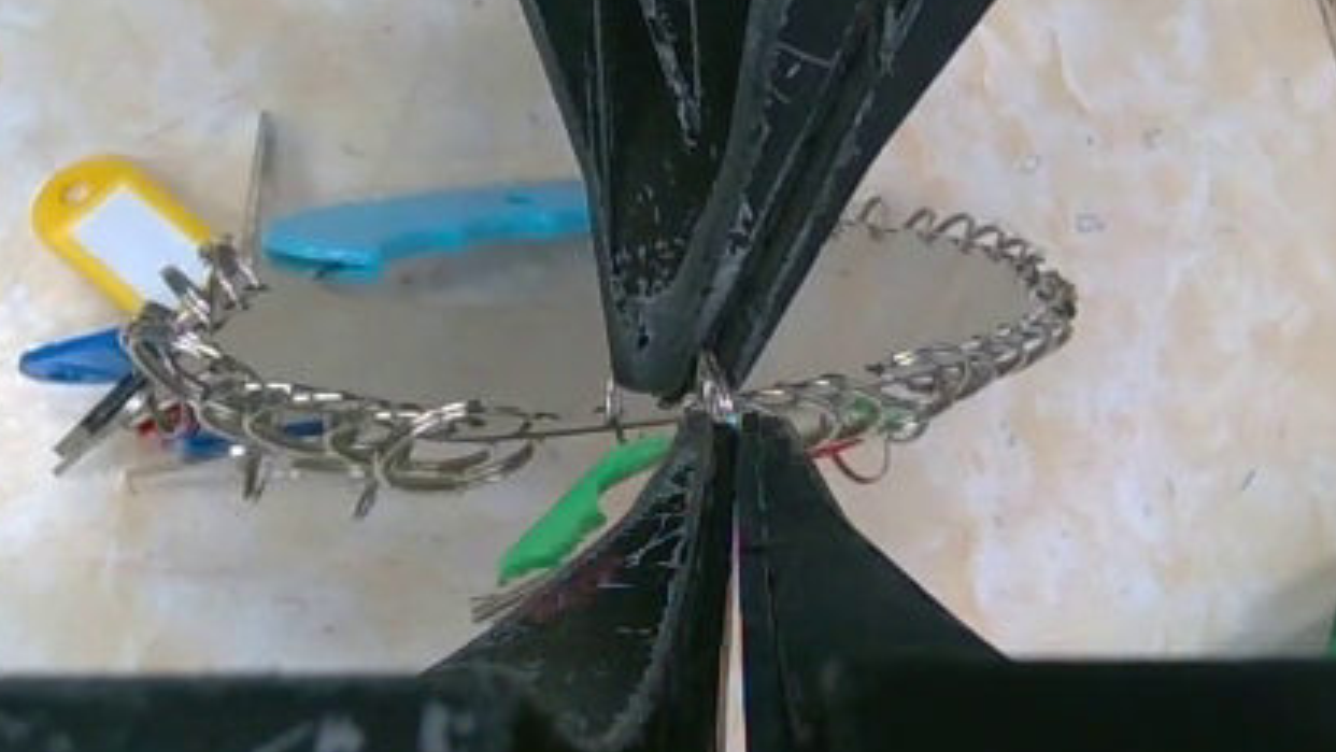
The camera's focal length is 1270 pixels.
From this photo, how wide is the yellow-tagged key in mm? Number only. 28
